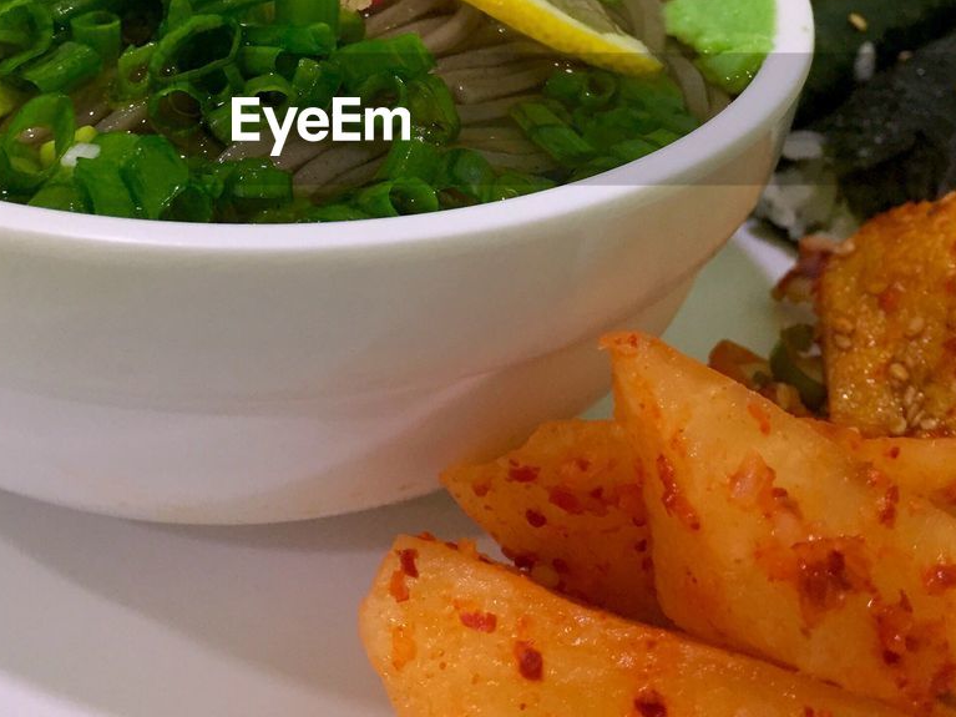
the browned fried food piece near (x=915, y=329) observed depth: 13 inches.
